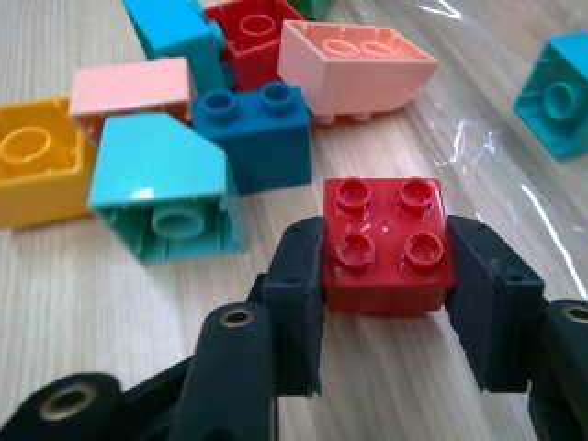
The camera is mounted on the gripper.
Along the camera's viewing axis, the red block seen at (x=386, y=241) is 0.094 m out.
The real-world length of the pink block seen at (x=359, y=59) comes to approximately 0.054 m.
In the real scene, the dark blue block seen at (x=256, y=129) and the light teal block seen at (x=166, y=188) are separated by 0.029 m, point to point.
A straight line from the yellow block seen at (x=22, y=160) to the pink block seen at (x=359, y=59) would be 0.100 m long.
